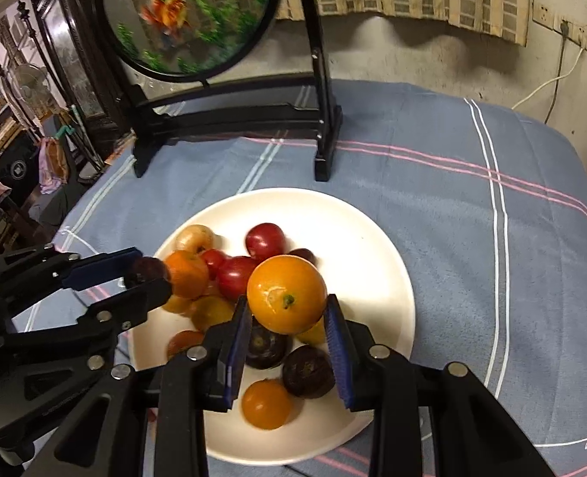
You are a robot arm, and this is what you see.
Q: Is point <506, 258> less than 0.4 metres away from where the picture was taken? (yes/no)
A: Yes
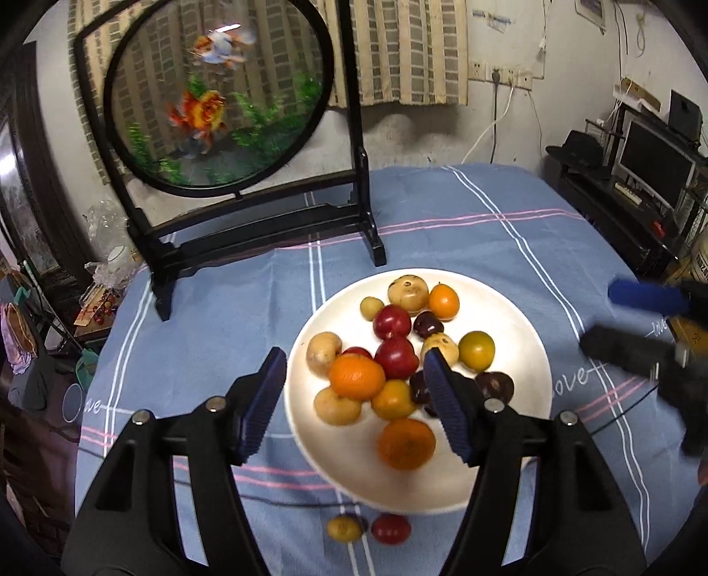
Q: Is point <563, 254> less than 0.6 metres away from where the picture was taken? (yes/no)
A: Yes
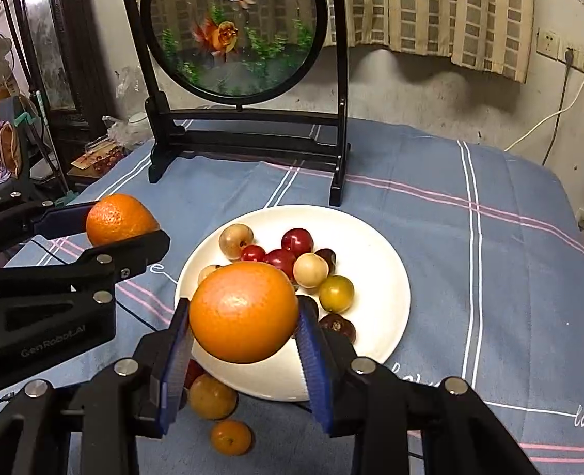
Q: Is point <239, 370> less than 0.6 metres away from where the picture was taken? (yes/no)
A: Yes
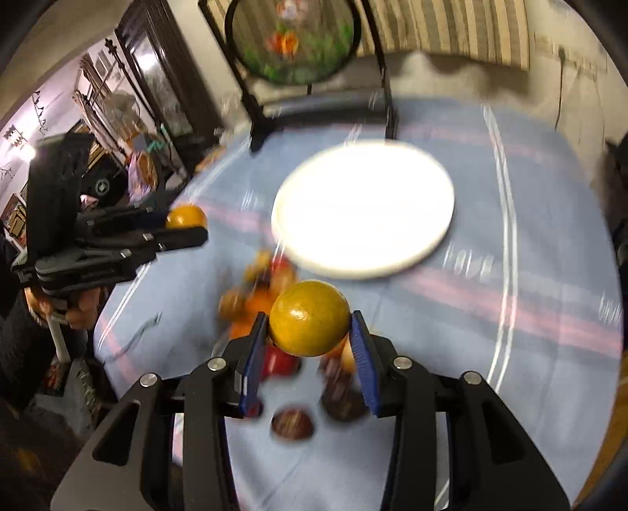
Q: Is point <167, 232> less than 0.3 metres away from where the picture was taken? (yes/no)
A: Yes
